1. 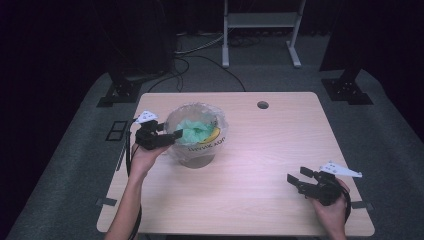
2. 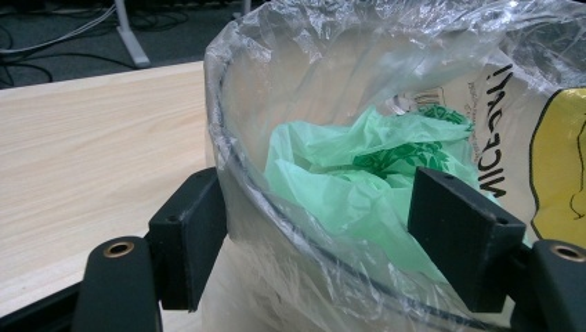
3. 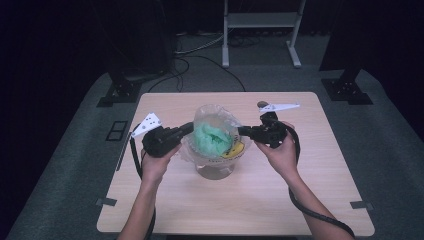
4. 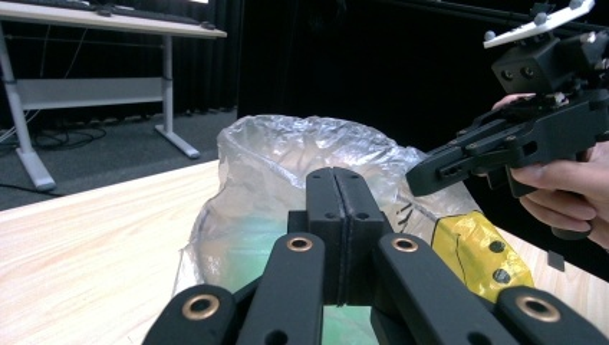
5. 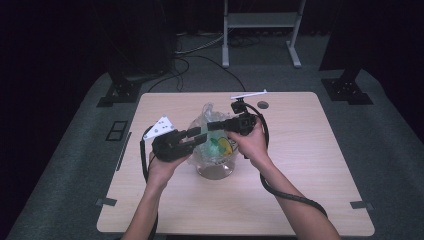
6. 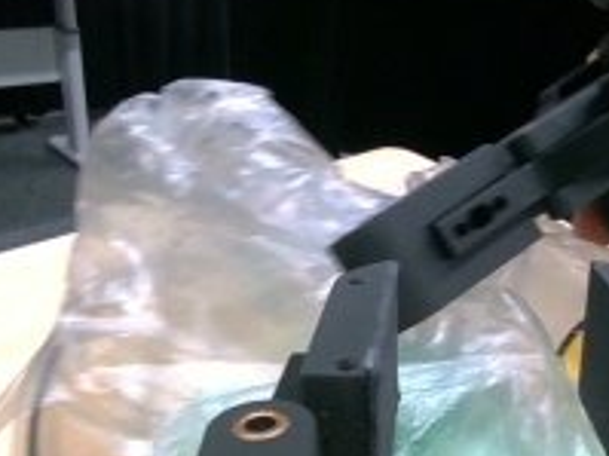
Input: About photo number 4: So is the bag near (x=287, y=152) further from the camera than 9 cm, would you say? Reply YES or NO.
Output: YES
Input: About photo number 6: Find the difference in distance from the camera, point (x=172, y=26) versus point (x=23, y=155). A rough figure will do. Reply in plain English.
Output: Point (x=172, y=26) sits 40 cm further back.
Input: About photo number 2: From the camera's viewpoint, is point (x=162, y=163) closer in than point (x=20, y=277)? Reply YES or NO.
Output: NO
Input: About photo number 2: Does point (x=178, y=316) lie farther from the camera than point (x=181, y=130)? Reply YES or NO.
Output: NO
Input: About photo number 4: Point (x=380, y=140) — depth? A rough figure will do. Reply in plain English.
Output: The camera is 22 cm from point (x=380, y=140).
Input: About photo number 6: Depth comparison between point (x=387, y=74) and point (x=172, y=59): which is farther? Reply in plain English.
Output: Point (x=172, y=59) sits farther back.
